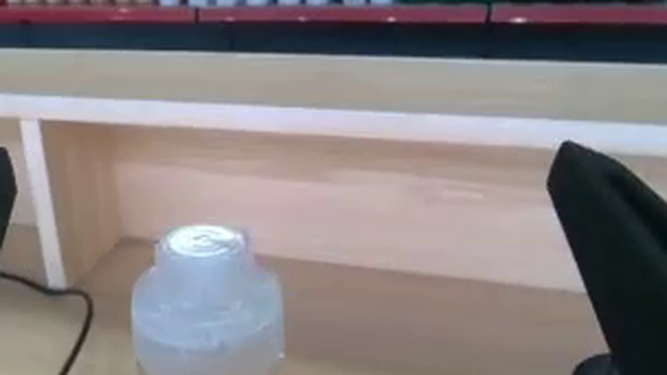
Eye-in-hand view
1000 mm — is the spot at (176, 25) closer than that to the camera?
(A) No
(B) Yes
A
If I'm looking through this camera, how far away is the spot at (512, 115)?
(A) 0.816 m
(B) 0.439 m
B
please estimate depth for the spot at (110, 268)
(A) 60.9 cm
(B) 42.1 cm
A
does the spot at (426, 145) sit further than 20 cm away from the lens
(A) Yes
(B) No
A
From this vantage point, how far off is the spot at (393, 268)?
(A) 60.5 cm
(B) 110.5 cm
A
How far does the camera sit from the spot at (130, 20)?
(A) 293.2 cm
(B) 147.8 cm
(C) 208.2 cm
C
